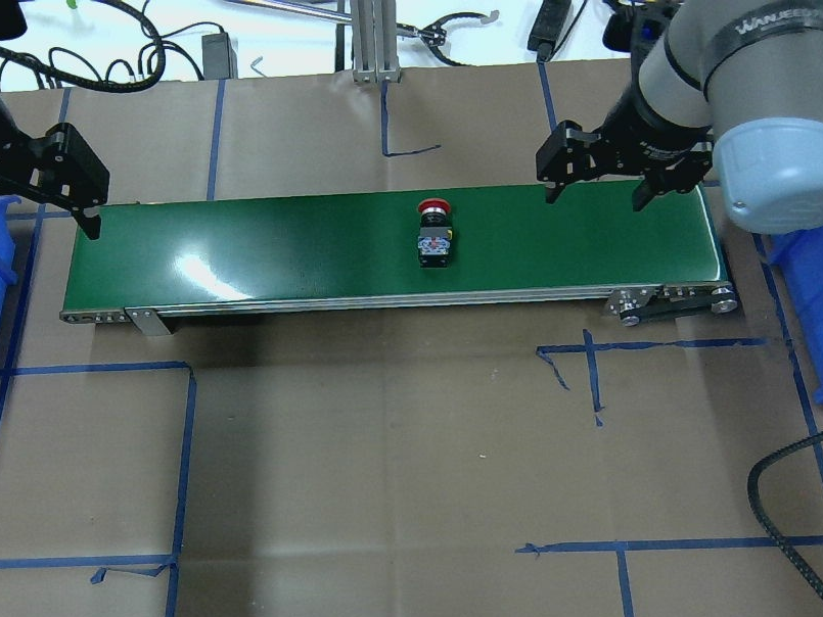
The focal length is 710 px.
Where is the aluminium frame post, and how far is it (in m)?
(373, 22), 0.974 m
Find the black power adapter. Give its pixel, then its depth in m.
(219, 54), 1.209 m
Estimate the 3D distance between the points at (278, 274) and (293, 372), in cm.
12.1
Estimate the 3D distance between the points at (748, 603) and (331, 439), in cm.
47.9
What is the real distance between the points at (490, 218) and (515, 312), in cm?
12.2
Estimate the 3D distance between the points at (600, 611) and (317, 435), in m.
0.364
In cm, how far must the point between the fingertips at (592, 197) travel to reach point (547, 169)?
9.3
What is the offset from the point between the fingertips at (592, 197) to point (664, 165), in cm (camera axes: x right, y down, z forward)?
2.1, 0.3, -12.4
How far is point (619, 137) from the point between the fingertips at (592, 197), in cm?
13.2
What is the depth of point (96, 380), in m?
0.898
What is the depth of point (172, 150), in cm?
104.2
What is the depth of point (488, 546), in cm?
78.5
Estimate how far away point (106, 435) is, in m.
0.862
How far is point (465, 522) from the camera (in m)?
0.795
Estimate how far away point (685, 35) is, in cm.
48.3
